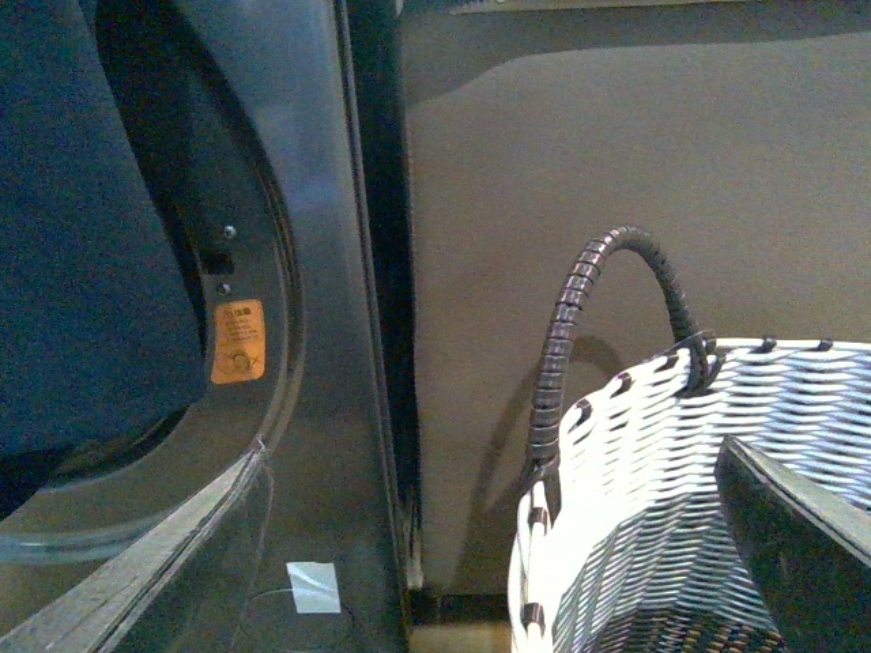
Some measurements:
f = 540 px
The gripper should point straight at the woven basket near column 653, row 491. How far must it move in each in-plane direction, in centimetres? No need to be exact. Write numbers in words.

Thirteen centimetres to the right, twenty centimetres down.

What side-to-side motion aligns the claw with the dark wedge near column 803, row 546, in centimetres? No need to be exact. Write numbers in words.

Five centimetres to the right.

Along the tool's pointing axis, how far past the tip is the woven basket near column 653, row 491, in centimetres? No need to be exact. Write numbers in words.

Eighteen centimetres.

